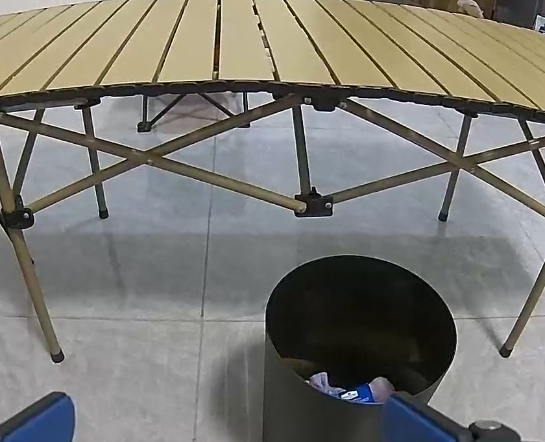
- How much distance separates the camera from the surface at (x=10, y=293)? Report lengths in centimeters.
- 88.1 cm.
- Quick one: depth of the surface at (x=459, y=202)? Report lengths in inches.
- 48.6 in.
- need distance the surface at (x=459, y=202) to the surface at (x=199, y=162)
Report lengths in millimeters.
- 712 mm.
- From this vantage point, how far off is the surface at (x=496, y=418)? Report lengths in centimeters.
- 71.0 cm.
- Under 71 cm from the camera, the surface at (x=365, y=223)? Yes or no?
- No.
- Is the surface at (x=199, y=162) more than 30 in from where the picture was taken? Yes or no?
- Yes.
